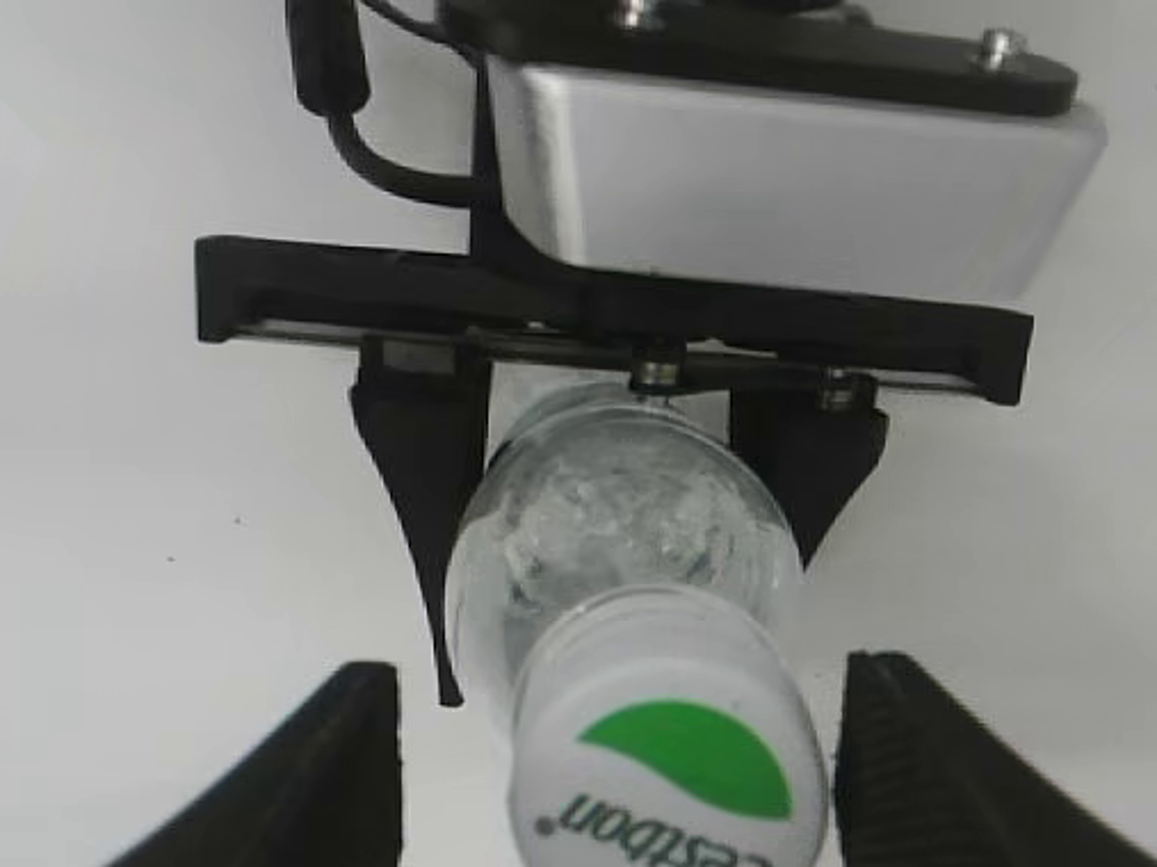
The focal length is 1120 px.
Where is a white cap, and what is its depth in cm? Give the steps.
Pixel: (669, 788)
Edges: (514, 770), (824, 770)
Span in pixels = 824 - 514 = 310 px
Actual span ≈ 2.8 cm
Depth = focal length * actual span / span in pixels = 1120 * 2.8 / 310 = 10.1 cm
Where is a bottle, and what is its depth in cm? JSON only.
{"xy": [649, 592], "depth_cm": 11.4}
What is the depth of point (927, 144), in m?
0.123
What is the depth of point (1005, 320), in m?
0.213
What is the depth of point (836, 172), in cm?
12.3
